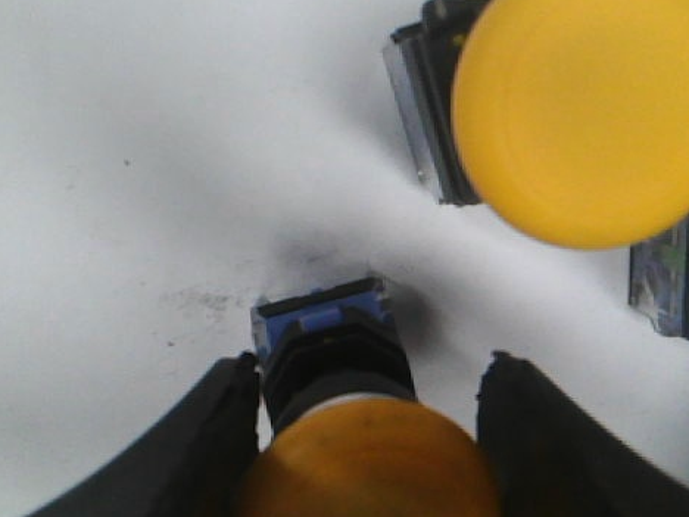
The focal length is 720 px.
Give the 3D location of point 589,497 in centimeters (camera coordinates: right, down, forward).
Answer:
(2.7, 2.7, 8.1)

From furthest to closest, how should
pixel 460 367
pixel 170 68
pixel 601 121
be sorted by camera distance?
pixel 460 367, pixel 170 68, pixel 601 121

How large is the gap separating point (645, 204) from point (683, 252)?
0.068m

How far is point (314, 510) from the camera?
0.100 meters

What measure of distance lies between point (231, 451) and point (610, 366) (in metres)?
0.112

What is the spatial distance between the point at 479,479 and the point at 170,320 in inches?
3.56

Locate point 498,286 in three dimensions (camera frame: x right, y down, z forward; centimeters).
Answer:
(3.8, 0.7, 17.5)

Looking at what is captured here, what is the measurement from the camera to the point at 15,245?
0.162 metres

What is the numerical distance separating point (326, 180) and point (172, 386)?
2.38 inches

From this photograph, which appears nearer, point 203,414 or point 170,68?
point 203,414

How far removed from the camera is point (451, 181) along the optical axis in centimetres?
13.5

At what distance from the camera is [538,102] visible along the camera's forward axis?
8.9cm

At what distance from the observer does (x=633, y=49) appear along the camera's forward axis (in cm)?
8.8

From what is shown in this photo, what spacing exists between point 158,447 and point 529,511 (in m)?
0.051

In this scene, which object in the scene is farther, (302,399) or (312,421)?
(302,399)

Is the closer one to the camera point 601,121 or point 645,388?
point 601,121

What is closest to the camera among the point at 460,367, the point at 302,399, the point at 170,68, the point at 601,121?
the point at 601,121

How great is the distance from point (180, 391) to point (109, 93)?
7.0 cm

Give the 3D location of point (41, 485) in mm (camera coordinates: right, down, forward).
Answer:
(-71, 53, 175)

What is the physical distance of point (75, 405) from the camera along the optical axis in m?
0.171

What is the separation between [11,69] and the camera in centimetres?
15.4

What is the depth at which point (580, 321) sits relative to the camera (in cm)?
17.9

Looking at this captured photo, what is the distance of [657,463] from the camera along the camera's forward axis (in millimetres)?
189
